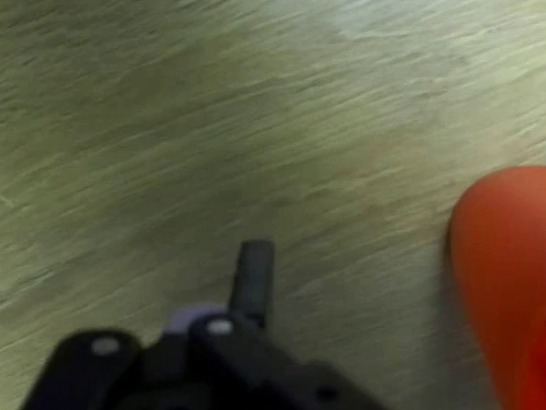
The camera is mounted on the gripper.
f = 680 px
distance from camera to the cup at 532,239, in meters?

0.189 m

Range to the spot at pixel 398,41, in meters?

0.262 m

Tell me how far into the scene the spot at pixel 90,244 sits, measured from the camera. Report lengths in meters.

0.284 m

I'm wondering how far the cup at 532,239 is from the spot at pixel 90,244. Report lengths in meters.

0.177 m

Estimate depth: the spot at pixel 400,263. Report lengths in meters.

0.279 m

